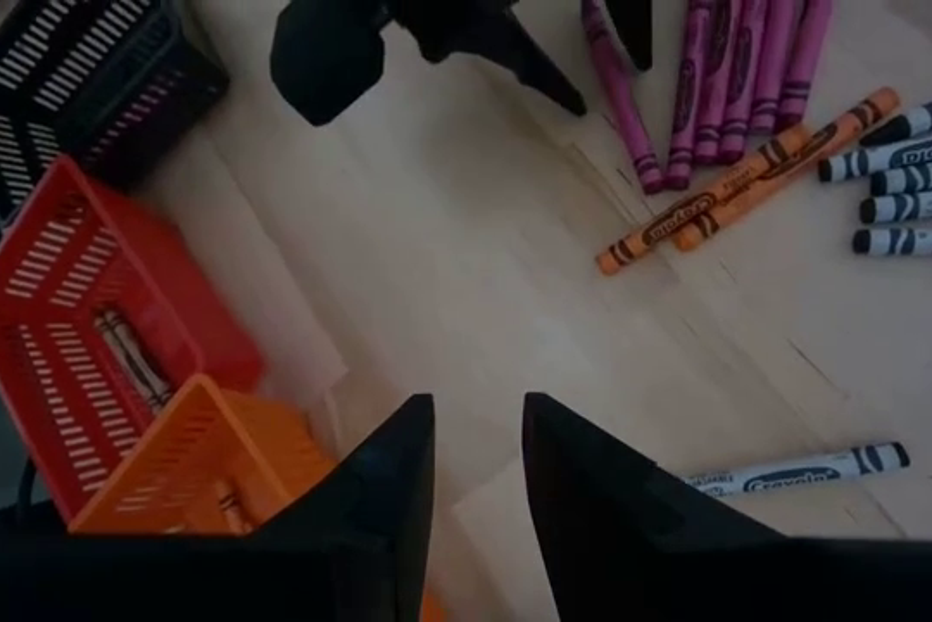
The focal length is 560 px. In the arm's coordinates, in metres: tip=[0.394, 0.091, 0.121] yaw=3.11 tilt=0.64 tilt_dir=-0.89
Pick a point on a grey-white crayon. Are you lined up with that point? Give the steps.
Grey-white crayon: pixel (874, 458)
Going straight down, the gripper lands at: (593, 393)
Error right in the image: about 0.090 m
Error up in the image: about -0.020 m
Image right, in the arm's axes = (cos(yaw), sin(yaw)) = (cos(3.11), sin(3.11)) = (-1.000, 0.032)
Image up, in the arm's axes = (-sin(yaw), cos(yaw)) = (-0.032, -1.000)
Move = error right * image right + error up * image up = 0.090 * (-1.000, 0.032) + (-0.020) * (-0.032, -1.000) = (-0.089, 0.023) m
New position = tip + move = (0.394, 0.091) + (-0.089, 0.023) = (0.305, 0.114) m
Length of the move = sqrt((-0.089)^2 + 0.023^2) = 0.092 m
Lined up (within 0.02 m)? 0.092 >= 0.02, so no
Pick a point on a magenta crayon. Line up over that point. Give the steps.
Magenta crayon: pixel (604, 57)
Going straight down, the gripper lands at: (593, 393)
Error right in the image: about 0.010 m
Error up in the image: about 0.136 m
Image right, in the arm's axes = (cos(yaw), sin(yaw)) = (cos(3.11), sin(3.11)) = (-1.000, 0.032)
Image up, in the arm's axes = (-sin(yaw), cos(yaw)) = (-0.032, -1.000)
Move = error right * image right + error up * image up = 0.010 * (-1.000, 0.032) + 0.136 * (-0.032, -1.000) = (-0.014, -0.136) m
New position = tip + move = (0.394, 0.091) + (-0.014, -0.136) = (0.380, -0.045) m
Length of the move = sqrt((-0.014)^2 + (-0.136)^2) = 0.137 m
Lined up already (within 0.02 m)? 0.137 >= 0.02, so no
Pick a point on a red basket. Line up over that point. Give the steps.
Red basket: pixel (90, 256)
Going straight down, the gripper lands at: (593, 393)
Error right in the image: about -0.278 m
Error up in the image: about 0.074 m
Image right, in the arm's axes = (cos(yaw), sin(yaw)) = (cos(3.11), sin(3.11)) = (-1.000, 0.032)
Image up, in the arm's axes = (-sin(yaw), cos(yaw)) = (-0.032, -1.000)
Move = error right * image right + error up * image up = -0.278 * (-1.000, 0.032) + 0.074 * (-0.032, -1.000) = (0.276, -0.083) m
New position = tip + move = (0.394, 0.091) + (0.276, -0.083) = (0.670, 0.008) m
Length of the move = sqrt(0.276^2 + (-0.083)^2) = 0.288 m
Lined up already (within 0.02 m)? 0.288 >= 0.02, so no
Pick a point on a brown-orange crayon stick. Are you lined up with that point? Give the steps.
Brown-orange crayon stick: pixel (839, 135)
Going straight down, the gripper lands at: (593, 393)
Error right in the image: about 0.086 m
Error up in the image: about 0.090 m
Image right, in the arm's axes = (cos(yaw), sin(yaw)) = (cos(3.11), sin(3.11)) = (-1.000, 0.032)
Image up, in the arm's axes = (-sin(yaw), cos(yaw)) = (-0.032, -1.000)
Move = error right * image right + error up * image up = 0.086 * (-1.000, 0.032) + 0.090 * (-0.032, -1.000) = (-0.089, -0.087) m
New position = tip + move = (0.394, 0.091) + (-0.089, -0.087) = (0.305, 0.004) m
Length of the move = sqrt((-0.089)^2 + (-0.087)^2) = 0.124 m
Lined up (within 0.02 m)? 0.124 >= 0.02, so no
